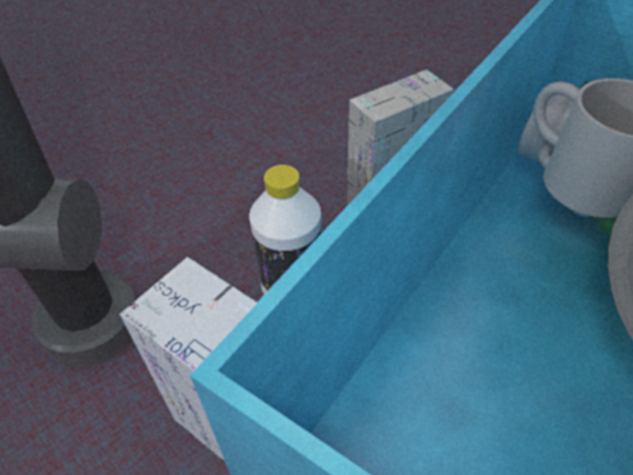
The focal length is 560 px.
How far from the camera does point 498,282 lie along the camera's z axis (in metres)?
0.585

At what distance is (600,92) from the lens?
0.457 m

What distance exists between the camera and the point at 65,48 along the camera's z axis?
93.2 cm

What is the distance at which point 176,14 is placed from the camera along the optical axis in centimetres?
100.1

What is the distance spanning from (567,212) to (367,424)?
1.160ft

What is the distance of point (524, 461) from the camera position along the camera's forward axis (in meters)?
0.459

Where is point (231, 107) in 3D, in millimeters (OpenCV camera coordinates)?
(-122, -187, 811)

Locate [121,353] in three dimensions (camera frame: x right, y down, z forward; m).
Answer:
(-0.190, 0.114, 0.542)

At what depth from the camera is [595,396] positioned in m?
0.496

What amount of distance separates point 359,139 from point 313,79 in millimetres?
361

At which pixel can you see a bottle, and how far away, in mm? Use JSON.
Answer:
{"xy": [282, 224], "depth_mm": 495}

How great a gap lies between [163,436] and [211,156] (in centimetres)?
37.8

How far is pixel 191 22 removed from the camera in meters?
0.982

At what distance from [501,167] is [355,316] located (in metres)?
0.340

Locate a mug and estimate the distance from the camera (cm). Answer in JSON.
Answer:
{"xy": [603, 154], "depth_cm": 41.9}

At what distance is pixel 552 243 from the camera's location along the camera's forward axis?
0.619 meters
